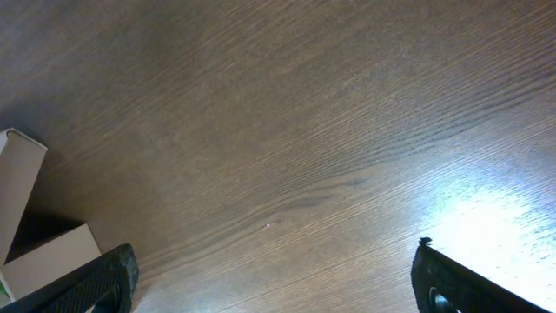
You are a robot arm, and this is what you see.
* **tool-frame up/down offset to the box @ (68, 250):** 164 mm down.
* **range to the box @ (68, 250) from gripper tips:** 340 mm.
